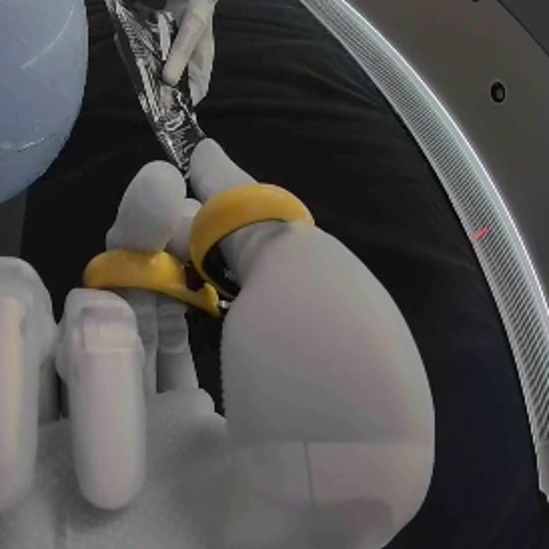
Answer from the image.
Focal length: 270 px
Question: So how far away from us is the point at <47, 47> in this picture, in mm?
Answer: About 88 millimetres.

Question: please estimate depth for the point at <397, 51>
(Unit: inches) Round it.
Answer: About 53 inches.

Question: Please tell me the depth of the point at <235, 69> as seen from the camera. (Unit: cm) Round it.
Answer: About 112 centimetres.

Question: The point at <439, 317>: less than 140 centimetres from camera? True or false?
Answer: True.

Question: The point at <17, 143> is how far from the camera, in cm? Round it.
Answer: About 10 centimetres.

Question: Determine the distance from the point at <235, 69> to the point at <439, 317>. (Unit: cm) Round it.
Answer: About 122 centimetres.

